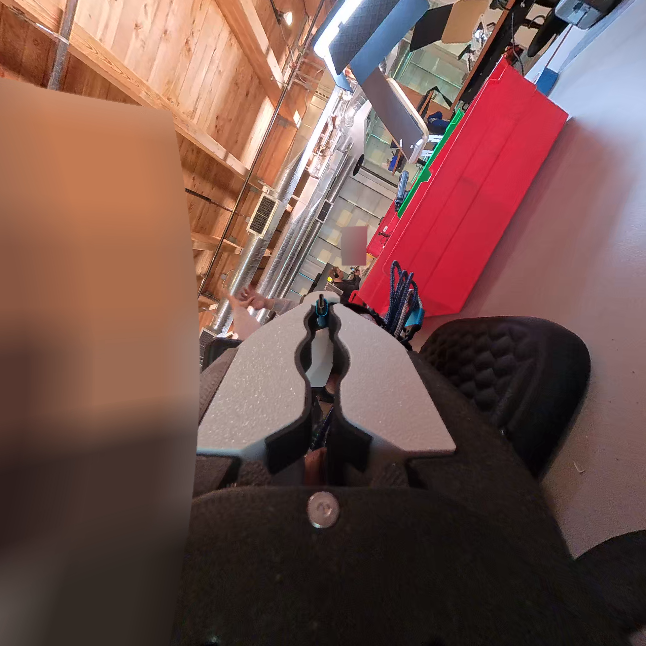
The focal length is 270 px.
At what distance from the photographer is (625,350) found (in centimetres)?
12.5

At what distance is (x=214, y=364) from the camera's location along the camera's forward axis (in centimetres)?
8.8

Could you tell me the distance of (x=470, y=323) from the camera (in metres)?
0.231

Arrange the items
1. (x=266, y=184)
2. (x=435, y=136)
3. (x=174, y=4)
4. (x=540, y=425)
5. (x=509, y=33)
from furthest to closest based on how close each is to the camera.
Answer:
(x=266, y=184), (x=174, y=4), (x=509, y=33), (x=435, y=136), (x=540, y=425)

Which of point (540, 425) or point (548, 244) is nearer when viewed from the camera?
point (540, 425)

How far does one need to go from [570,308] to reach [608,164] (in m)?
0.135

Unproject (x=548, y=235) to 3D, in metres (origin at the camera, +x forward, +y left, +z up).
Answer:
(0.229, -0.191, 0.074)

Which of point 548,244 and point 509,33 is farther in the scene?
point 509,33

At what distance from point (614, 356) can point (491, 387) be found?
5.7 centimetres

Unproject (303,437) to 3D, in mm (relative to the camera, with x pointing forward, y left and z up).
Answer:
(72, 5, -31)

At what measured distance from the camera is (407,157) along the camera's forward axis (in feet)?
3.756

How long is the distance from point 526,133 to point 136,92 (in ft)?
9.679

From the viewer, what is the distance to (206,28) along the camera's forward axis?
9.114 feet

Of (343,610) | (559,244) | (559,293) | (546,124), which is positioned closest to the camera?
(343,610)

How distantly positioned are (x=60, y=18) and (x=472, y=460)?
2809 mm

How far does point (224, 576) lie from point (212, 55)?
171.55 inches

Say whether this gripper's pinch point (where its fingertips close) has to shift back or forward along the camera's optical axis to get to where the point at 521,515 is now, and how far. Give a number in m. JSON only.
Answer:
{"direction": "back", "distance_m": 0.092}

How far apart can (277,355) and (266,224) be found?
5.040 metres

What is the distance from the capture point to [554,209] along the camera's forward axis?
0.794 feet

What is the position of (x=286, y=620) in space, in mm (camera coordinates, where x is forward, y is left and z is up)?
(38, 5, -42)

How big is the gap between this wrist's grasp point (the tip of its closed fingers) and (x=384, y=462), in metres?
0.091

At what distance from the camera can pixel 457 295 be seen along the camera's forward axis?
1.001 ft

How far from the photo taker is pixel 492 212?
30.5cm

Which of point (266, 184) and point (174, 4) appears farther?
point (266, 184)

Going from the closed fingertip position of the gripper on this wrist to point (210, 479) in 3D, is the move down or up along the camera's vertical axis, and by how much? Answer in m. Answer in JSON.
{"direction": "down", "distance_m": 0.042}

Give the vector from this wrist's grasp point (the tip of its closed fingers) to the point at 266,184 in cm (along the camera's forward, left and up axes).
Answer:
(485.3, 103.9, 254.5)

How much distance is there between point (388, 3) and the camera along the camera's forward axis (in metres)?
0.566
